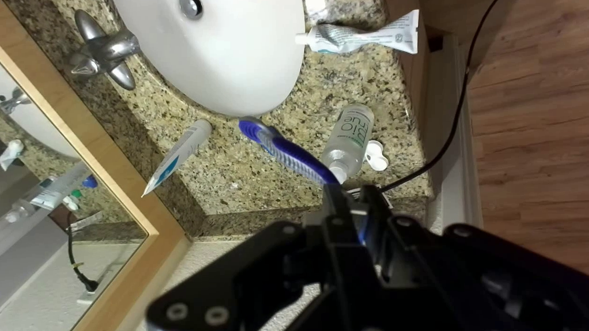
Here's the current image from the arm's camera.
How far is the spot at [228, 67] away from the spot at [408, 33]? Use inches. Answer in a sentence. Taking depth into account, the spot at [228, 67] and the spot at [408, 33] are 14.9 inches apart.
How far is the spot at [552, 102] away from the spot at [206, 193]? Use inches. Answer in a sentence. Taking depth into account, the spot at [552, 102] and the spot at [206, 193] are 52.1 inches apart.
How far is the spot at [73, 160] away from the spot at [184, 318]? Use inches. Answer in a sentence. Taking depth into account, the spot at [73, 160] and the spot at [184, 318] are 41.7 inches apart.
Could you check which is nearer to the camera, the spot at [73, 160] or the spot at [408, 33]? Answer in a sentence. The nearer to the camera, of the spot at [73, 160] and the spot at [408, 33], is the spot at [408, 33].
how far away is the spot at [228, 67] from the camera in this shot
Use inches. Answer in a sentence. Relative to the camera, the spot at [228, 67] sits at a depth of 27.5 inches.
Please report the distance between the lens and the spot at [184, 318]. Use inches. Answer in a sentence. Looking through the camera, the spot at [184, 318] is about 3.1 inches away.
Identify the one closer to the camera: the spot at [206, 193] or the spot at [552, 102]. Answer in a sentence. Of the spot at [206, 193] and the spot at [552, 102], the lower depth value goes to the spot at [206, 193].
